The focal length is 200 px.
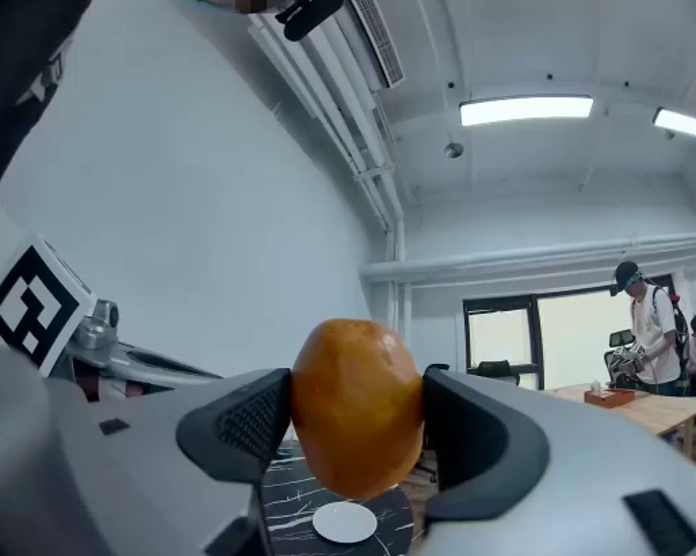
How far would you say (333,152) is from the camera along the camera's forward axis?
76.64 inches

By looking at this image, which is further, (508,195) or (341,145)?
(508,195)

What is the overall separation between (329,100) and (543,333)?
3193 mm

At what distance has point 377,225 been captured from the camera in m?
2.814

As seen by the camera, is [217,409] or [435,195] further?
[435,195]

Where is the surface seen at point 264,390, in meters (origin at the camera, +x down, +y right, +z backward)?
(0.042, -0.031, -0.068)

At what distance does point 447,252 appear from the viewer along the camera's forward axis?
222.5cm

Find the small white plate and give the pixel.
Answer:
[344, 520]

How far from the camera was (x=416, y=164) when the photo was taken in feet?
7.381

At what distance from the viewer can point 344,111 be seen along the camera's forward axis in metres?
1.314

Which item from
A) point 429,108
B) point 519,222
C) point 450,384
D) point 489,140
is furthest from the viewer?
point 519,222

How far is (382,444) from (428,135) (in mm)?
2579

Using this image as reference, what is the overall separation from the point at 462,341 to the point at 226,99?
114.01 inches

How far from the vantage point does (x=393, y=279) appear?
2.281 m

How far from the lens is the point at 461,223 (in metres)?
2.264

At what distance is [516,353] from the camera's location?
6.188 feet

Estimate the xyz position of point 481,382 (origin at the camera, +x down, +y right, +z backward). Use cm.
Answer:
(4.0, 4.9, -6.3)

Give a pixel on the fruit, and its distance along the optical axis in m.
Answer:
(355, 406), 0.069 m

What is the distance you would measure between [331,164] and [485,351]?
269.6cm
